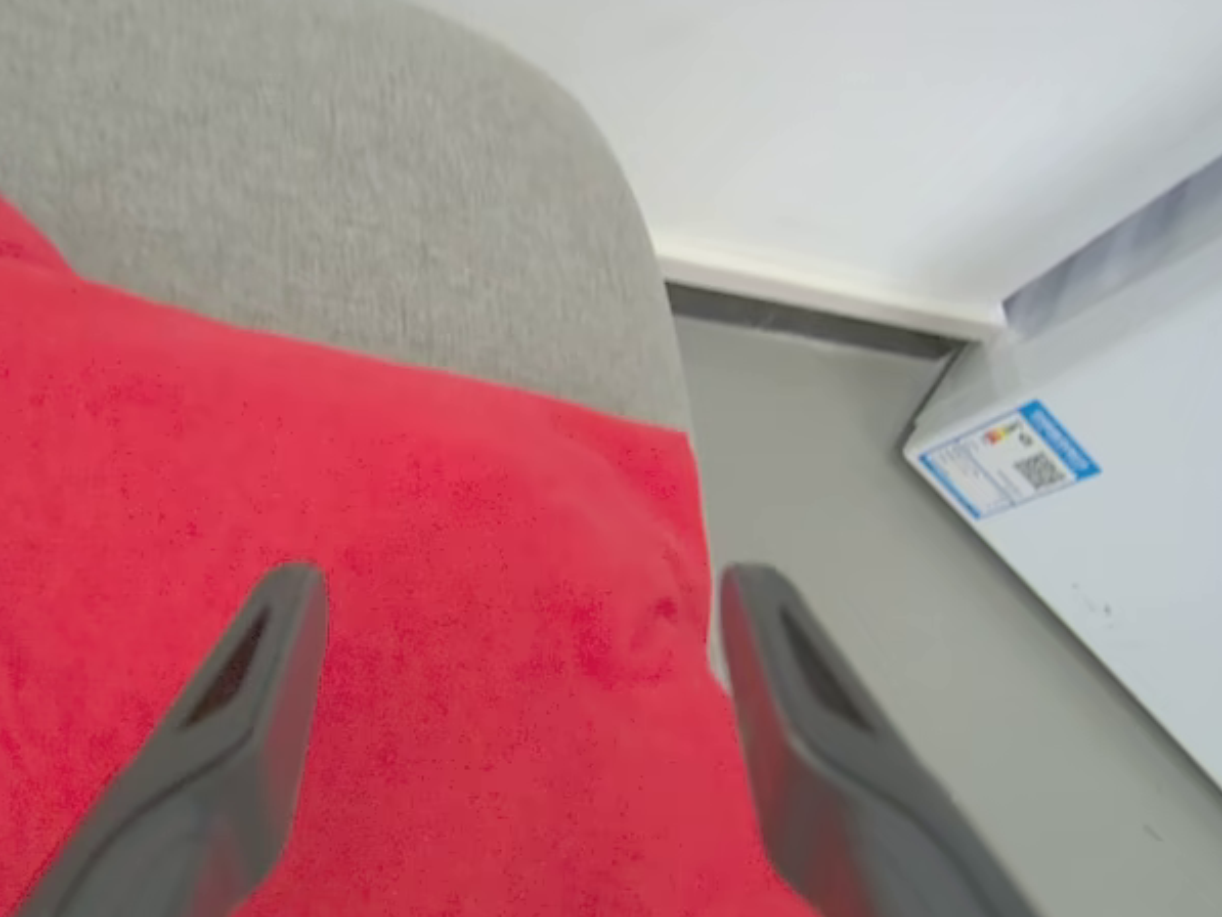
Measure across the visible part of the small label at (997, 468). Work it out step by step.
Real span ≈ 11.0 cm
Opposite edges: (944, 493), (1067, 436)
Span in the image = √((1067 - 944)² + (493 - 436)²) = 136 px
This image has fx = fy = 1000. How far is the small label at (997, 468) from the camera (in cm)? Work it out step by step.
Depth = focal length × real span / span in the image = 1000 × 11.0 / 136 = 80.9 cm
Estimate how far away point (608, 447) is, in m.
0.222
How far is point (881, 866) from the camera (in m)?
0.071
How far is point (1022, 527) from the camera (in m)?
0.851
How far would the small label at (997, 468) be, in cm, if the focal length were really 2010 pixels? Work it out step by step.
Depth = focal length × real span / span in the image = 2010 × 11.0 / 136 = 162.6 cm
